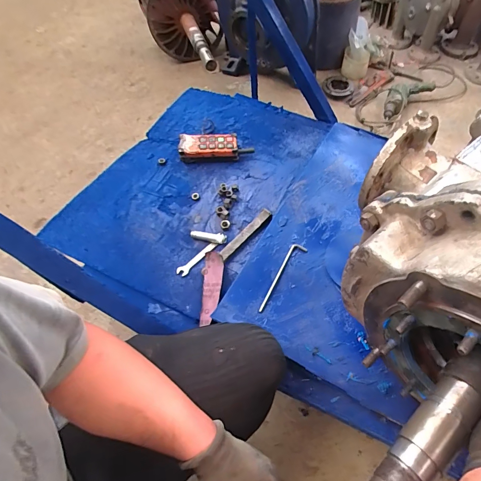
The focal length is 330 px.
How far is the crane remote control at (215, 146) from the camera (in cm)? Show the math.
Opposite edges: (178, 150), (254, 149)
Physical size across the view ≈ 21.3 cm
Size in pixels = sqrt((254 - 178)^2 + (150 - 149)^2) = 76 px
Depth = focal length * physical size / size in pixels = 330 * 21.3 / 76 = 92.5 cm
